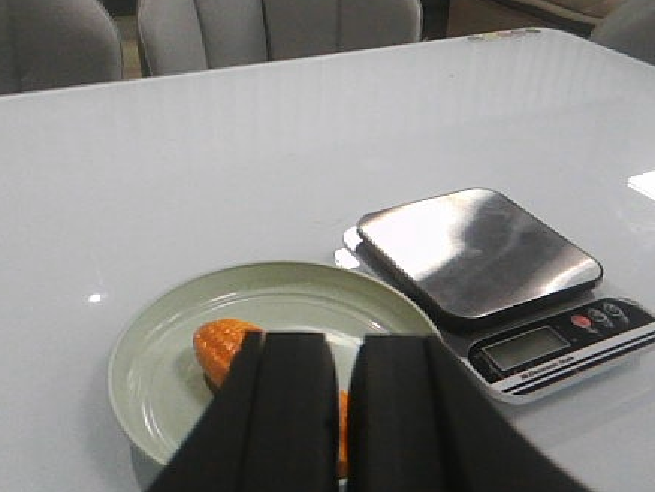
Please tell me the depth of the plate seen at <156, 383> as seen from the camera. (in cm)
44 centimetres or so.
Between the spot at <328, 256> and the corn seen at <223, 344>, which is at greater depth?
The spot at <328, 256> is the farther one.
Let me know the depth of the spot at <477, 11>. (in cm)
About 192 centimetres.
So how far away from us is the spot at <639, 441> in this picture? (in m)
The depth is 0.43 metres.
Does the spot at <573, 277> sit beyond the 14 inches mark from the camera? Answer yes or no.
Yes
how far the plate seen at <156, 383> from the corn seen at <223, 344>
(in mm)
approx 49 millimetres
